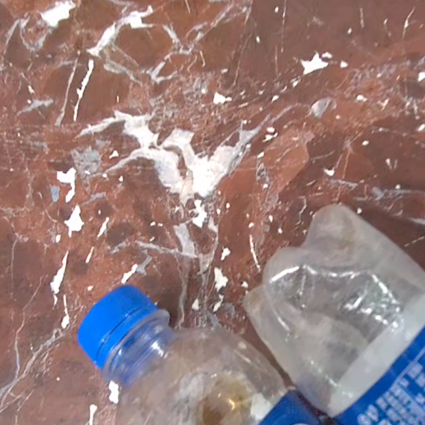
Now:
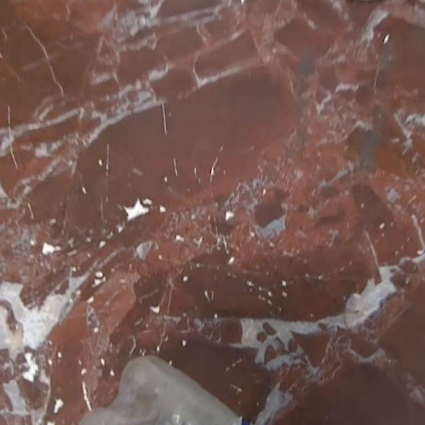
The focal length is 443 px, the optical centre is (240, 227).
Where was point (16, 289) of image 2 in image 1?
[187, 136]
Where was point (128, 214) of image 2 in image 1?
[305, 68]
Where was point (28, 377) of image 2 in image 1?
[197, 223]
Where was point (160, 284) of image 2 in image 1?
[336, 146]
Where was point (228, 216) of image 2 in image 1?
[422, 77]
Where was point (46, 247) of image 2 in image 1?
[217, 97]
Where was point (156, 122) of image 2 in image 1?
out of view
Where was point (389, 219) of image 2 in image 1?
out of view
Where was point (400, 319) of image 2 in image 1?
out of view
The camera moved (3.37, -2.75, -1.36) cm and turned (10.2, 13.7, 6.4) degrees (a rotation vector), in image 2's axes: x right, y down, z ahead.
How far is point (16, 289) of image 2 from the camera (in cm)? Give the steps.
Match in image 1: (187, 136)
Lens distortion: small, but non-square pixels can throw off triangulation
Estimated depth ≈ 23.0 cm
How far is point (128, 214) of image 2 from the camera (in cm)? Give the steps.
Match in image 1: (305, 68)
Lens distortion: small, but non-square pixels can throw off triangulation
Estimated depth ≈ 24.6 cm
